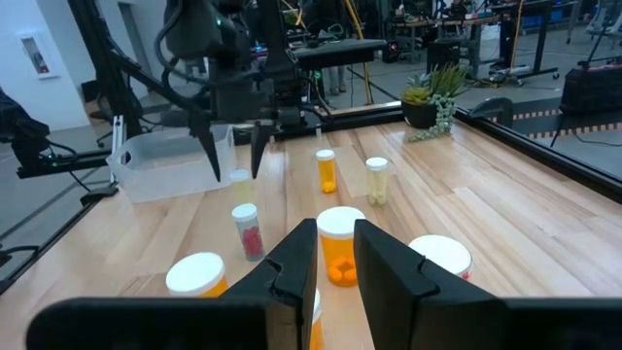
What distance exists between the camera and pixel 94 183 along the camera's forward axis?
61.2cm

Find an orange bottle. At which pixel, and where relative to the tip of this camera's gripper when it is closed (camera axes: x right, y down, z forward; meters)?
[339,255], offset (0.019, 0.053, 0.180)

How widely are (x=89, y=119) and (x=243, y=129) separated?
13.560 feet

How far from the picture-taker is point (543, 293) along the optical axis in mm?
274

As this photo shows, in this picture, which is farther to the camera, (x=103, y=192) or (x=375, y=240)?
(x=103, y=192)

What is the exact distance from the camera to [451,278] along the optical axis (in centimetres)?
6.5

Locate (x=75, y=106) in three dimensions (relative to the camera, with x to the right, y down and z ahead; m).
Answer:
(-2.828, -0.861, 3.810)

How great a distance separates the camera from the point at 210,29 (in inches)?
13.08

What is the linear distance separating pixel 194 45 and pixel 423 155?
16.40 inches

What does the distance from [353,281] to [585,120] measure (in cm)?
417.3

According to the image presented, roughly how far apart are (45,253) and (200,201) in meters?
0.215

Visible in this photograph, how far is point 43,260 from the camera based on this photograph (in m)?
0.414

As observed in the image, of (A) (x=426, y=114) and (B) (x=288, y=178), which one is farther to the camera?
(A) (x=426, y=114)

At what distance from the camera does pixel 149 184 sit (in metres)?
0.516

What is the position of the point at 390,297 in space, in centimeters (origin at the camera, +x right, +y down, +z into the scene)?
(2.0, 2.9, 7.5)

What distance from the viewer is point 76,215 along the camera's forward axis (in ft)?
1.689

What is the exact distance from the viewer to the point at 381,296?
8.1cm

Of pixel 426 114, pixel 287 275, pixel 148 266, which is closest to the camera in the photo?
pixel 287 275
